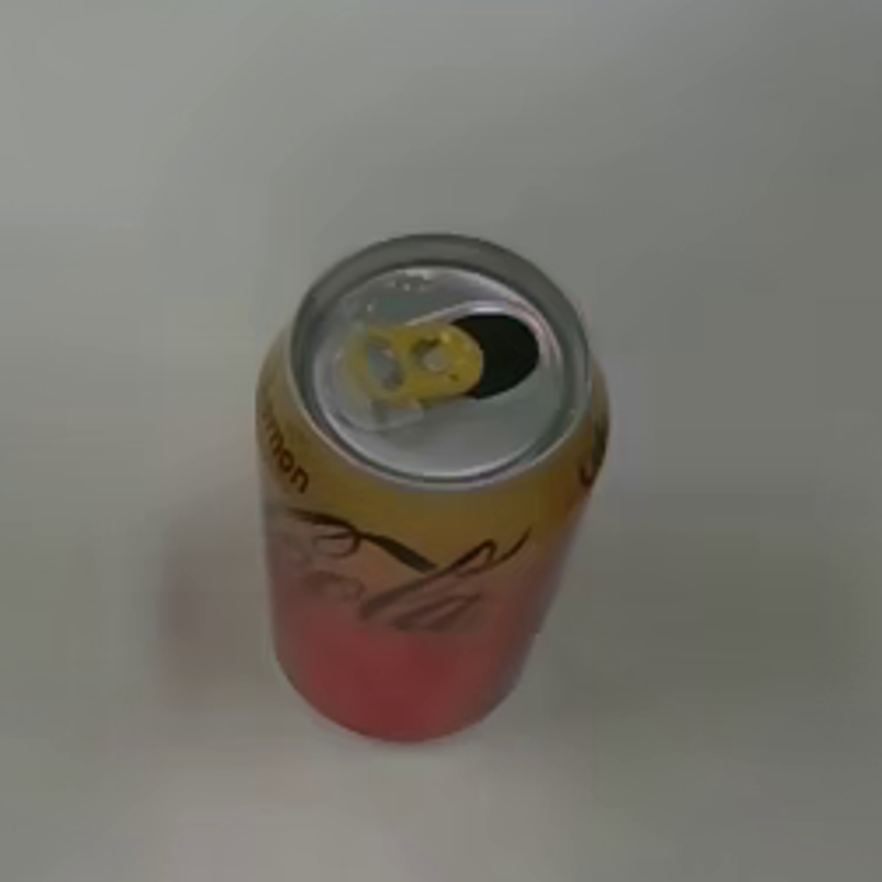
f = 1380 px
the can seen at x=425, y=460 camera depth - 24.1 cm.
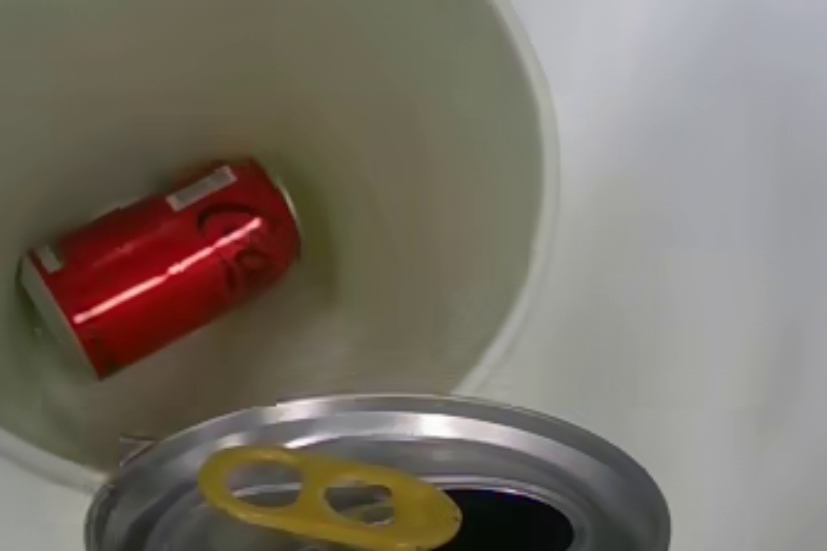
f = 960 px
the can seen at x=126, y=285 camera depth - 42.2 cm.
